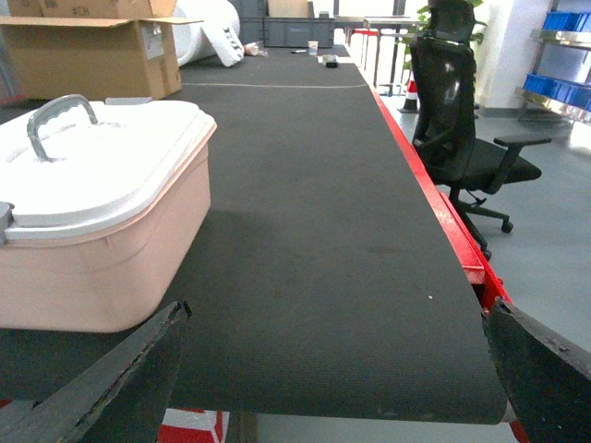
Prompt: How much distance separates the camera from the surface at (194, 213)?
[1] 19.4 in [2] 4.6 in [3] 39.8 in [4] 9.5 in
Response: 1

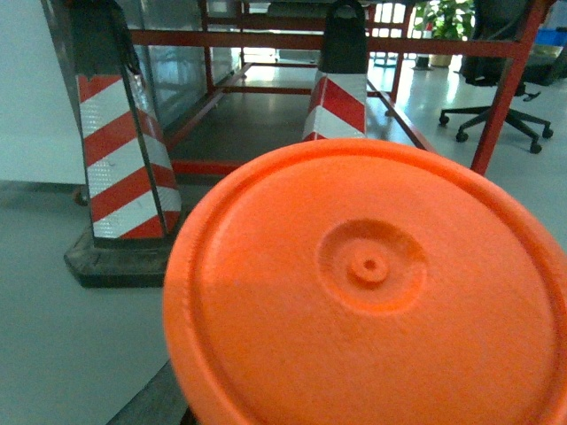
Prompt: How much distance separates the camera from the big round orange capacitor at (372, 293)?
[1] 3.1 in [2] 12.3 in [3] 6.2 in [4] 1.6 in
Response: 1

